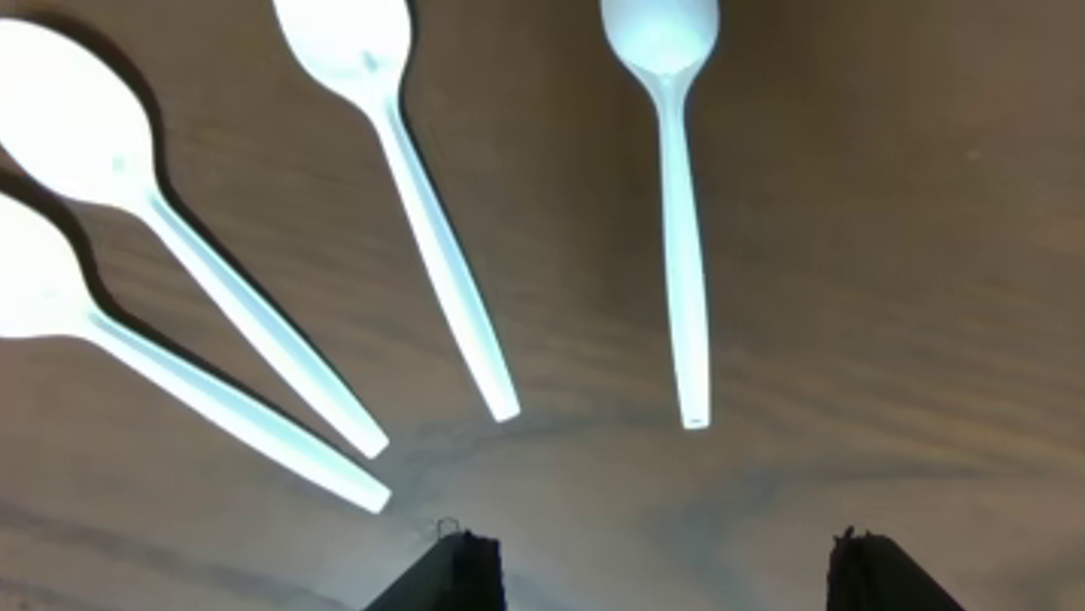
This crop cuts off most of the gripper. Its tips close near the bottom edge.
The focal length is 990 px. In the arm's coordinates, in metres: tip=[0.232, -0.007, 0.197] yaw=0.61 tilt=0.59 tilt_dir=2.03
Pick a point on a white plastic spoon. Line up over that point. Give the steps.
White plastic spoon: pixel (62, 110)
Where the gripper would land: (583, 437)
Offset right in the picture ≈ -0.159 m
Offset up in the picture ≈ 0.096 m
Picture right, in the arm's axes = (cos(yaw), sin(yaw)) = (cos(0.61), sin(0.61)) = (0.820, 0.573)
Picture up, in the arm's axes = (-sin(yaw), cos(yaw)) = (-0.573, 0.820)
Move = offset right * picture right + offset up * picture up = -0.159 * (0.820, 0.573) + 0.096 * (-0.573, 0.820) = (-0.185, -0.012) m
Target = tip + move = (0.232, -0.007) + (-0.185, -0.012) = (0.047, -0.019) m
Length of the move = sqrt((-0.185)^2 + (-0.012)^2) = 0.185 m
Lined up before the move (within 0.02 m)? 0.185 >= 0.02, so no
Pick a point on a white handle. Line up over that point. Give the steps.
White handle: pixel (232, 408)
Where the gripper would land: (583, 437)
Offset right in the picture ≈ -0.106 m
Offset up in the picture ≈ 0.008 m
Picture right, in the arm's axes = (cos(yaw), sin(yaw)) = (cos(0.61), sin(0.61)) = (0.820, 0.573)
Picture up, in the arm's axes = (-sin(yaw), cos(yaw)) = (-0.573, 0.820)
Move = offset right * picture right + offset up * picture up = -0.106 * (0.820, 0.573) + 0.008 * (-0.573, 0.820) = (-0.092, -0.054) m
Target = tip + move = (0.232, -0.007) + (-0.092, -0.054) = (0.140, -0.061) m
Length of the move = sqrt((-0.092)^2 + (-0.054)^2) = 0.107 m
Lined up before the move (within 0.02 m)? 0.107 >= 0.02, so no
